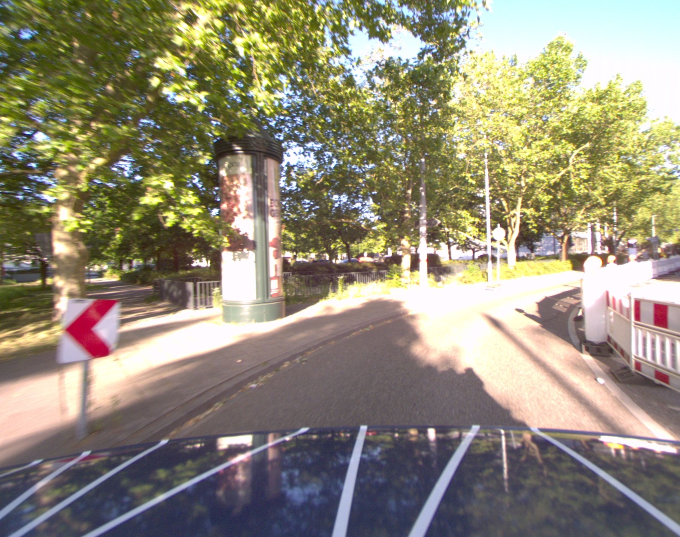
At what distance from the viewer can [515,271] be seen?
2168cm

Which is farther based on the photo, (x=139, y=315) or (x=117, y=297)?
(x=117, y=297)

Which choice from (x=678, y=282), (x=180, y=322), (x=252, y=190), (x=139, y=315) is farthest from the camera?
(x=678, y=282)

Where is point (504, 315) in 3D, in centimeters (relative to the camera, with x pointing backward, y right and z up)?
(-940, 483, -137)

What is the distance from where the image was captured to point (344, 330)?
748 centimetres

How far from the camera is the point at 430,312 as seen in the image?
33.4 ft

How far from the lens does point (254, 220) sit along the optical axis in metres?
7.92

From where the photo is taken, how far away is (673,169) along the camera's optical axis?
2383 cm

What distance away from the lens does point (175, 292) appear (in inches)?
482

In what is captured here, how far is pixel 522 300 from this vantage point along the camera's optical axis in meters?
12.4

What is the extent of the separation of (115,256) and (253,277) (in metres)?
23.2

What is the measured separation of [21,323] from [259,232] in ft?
27.5

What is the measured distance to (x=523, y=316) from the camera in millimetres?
9010

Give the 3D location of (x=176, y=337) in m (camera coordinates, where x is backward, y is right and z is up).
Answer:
(-7.44, -3.47, -1.48)

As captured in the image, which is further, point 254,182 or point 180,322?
point 180,322

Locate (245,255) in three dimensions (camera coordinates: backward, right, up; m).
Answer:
(-7.86, -2.16, 0.31)

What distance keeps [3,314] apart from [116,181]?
11781 millimetres

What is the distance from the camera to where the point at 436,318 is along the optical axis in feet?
30.4

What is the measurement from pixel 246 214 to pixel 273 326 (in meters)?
2.70

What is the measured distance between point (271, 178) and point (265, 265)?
2.16 metres

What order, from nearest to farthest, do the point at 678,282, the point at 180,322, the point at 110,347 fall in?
1. the point at 110,347
2. the point at 180,322
3. the point at 678,282

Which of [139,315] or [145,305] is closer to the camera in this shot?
[139,315]

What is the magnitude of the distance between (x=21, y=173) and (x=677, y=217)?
8714 cm
